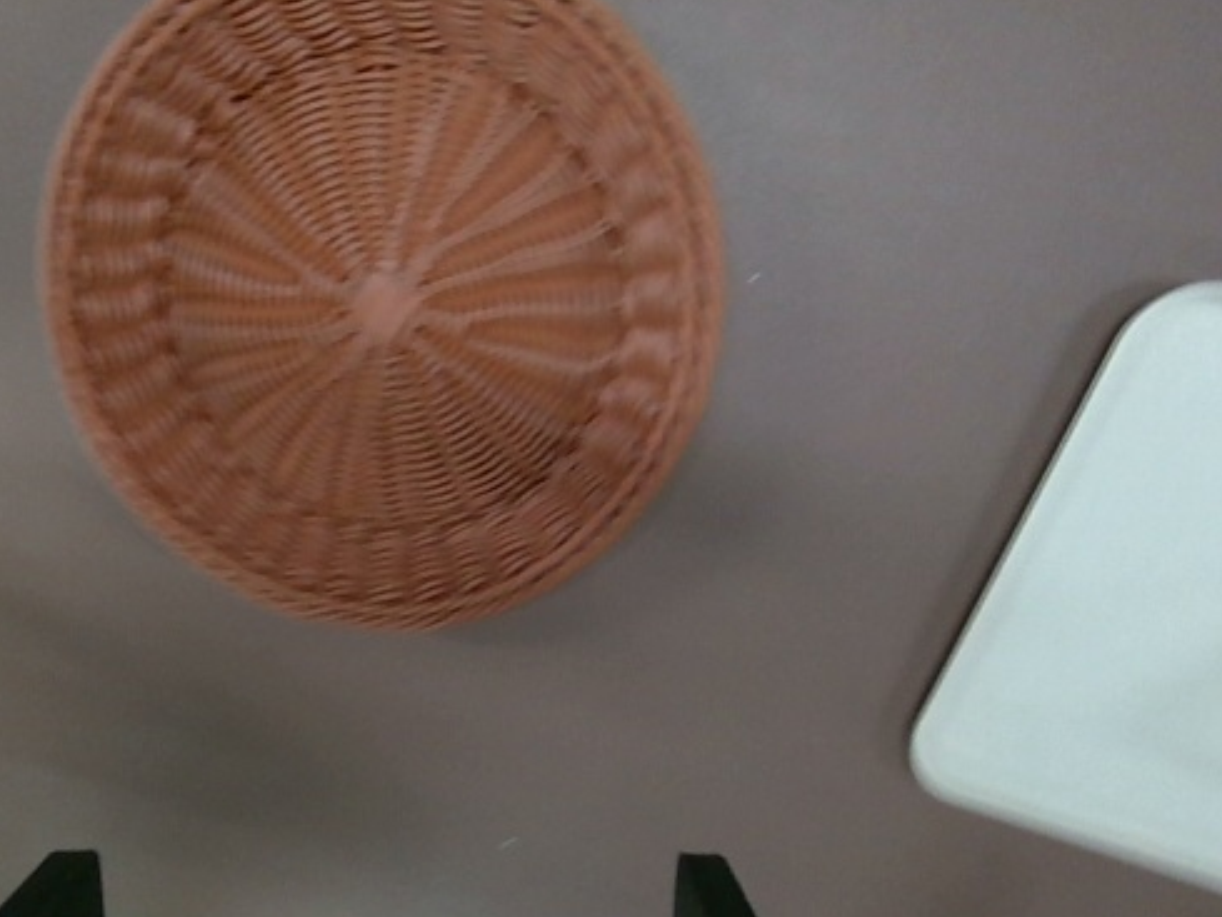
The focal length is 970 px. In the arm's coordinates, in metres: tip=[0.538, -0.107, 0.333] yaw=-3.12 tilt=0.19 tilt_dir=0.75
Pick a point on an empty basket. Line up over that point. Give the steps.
Empty basket: at (383, 281)
Spot straight below the gripper: (533, 473)
Gap right in the image ≈ -0.071 m
Gap up in the image ≈ 0.091 m
Image right, in the arm's axes = (cos(yaw), sin(yaw)) = (cos(-3.12), sin(-3.12)) = (-1.000, -0.022)
Image up, in the arm's axes = (-sin(yaw), cos(yaw)) = (0.022, -1.000)
Move = gap right * image right + gap up * image up = -0.071 * (-1.000, -0.022) + 0.091 * (0.022, -1.000) = (0.073, -0.089) m
Goal = tip + move = (0.538, -0.107) + (0.073, -0.089) = (0.611, -0.196) m
Length of the move = sqrt(0.073^2 + (-0.089)^2) = 0.115 m
Lined up to begin with (within 0.02 m)? 0.115 >= 0.02, so no
